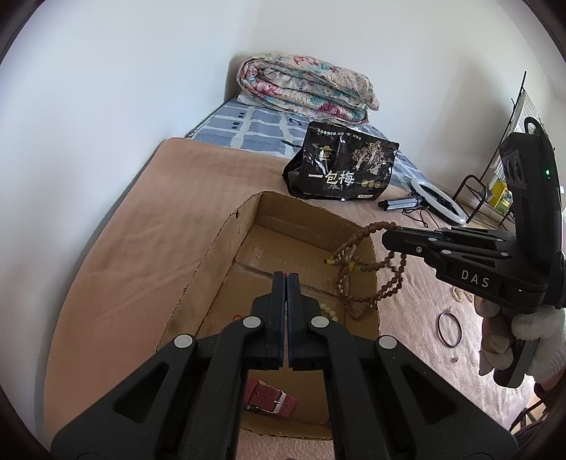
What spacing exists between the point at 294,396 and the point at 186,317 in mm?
128

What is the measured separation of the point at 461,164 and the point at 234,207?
2.40 m

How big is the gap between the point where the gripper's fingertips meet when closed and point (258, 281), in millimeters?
133

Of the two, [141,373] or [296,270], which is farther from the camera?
[296,270]

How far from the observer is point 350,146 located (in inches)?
15.38

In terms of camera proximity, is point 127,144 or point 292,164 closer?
point 127,144

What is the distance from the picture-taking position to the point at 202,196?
35.0 cm

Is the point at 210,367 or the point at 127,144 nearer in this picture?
the point at 210,367

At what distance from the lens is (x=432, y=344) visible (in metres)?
0.23

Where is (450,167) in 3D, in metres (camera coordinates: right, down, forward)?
(1.690, -0.564, 1.690)

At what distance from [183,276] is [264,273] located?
0.10 m

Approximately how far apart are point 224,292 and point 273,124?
2.361 ft

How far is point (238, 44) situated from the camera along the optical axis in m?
0.80

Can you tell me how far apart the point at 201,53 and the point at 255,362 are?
0.71 m

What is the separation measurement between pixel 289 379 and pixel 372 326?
9.9 centimetres

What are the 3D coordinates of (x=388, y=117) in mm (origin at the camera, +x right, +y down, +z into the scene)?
(828, -834, 1445)

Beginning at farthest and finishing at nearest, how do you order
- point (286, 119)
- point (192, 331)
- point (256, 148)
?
point (286, 119)
point (256, 148)
point (192, 331)

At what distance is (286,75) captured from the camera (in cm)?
87.5

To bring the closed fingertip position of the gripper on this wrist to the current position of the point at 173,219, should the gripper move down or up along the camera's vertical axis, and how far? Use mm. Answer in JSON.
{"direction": "up", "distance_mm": 40}

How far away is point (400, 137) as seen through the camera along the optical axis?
1.55 metres

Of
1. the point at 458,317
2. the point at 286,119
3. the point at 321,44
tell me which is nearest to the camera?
the point at 458,317

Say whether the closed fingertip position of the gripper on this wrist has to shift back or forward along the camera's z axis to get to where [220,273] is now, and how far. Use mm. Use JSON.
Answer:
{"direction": "forward", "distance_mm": 101}

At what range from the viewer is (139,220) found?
0.27 meters

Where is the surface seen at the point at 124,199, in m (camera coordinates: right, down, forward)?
(-0.264, -0.039, 0.289)

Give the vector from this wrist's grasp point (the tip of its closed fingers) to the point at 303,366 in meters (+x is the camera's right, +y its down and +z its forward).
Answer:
(0.007, 0.016, -0.066)

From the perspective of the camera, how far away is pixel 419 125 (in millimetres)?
1457

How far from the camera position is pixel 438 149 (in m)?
1.58
